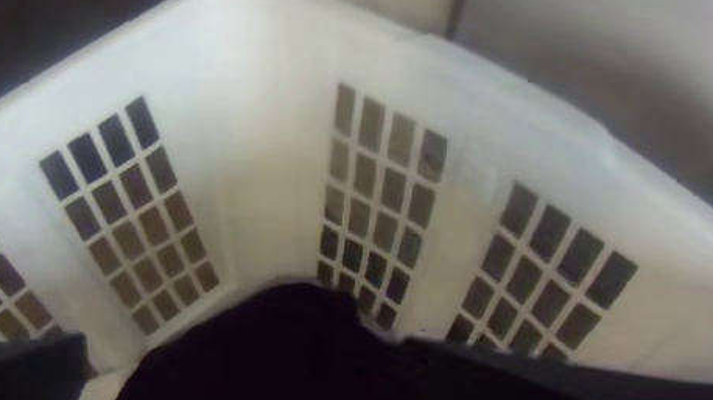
Query: need distance the surface at <414, 22> to the surface at <234, 302>
Result: 42.0 cm
Query: How far off is the surface at <340, 119> from whoever took this picture?
Result: 33.1 cm
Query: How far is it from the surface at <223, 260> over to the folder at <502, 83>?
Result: I'd need a view that shows the folder, and this one doesn't.
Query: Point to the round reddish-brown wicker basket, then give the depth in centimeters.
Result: I don't see any round reddish-brown wicker basket in this image.
